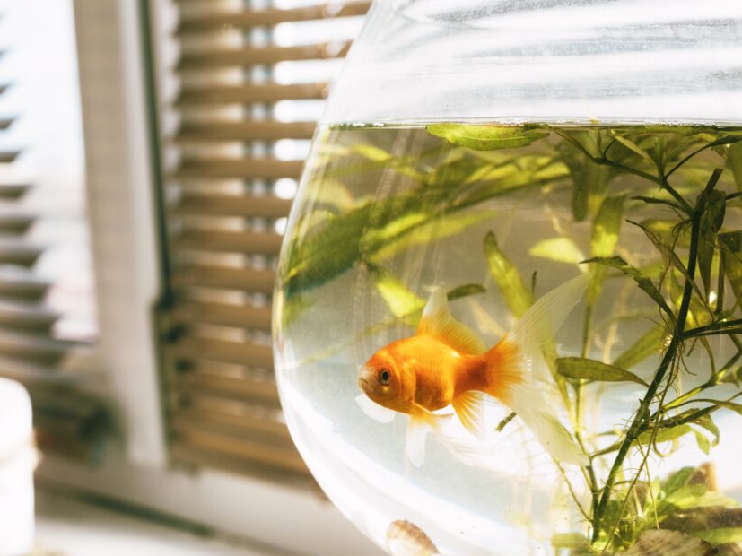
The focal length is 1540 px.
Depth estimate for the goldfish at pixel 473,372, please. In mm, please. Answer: approx. 559 millimeters
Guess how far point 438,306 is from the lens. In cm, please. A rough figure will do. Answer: approx. 56 centimeters
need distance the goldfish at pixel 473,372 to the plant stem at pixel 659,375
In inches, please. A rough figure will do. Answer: approx. 3 inches
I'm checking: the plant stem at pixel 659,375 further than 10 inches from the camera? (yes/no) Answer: yes
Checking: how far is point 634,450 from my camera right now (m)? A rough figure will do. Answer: approx. 0.55 meters
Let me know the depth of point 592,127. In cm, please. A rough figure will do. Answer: approx. 56 centimeters
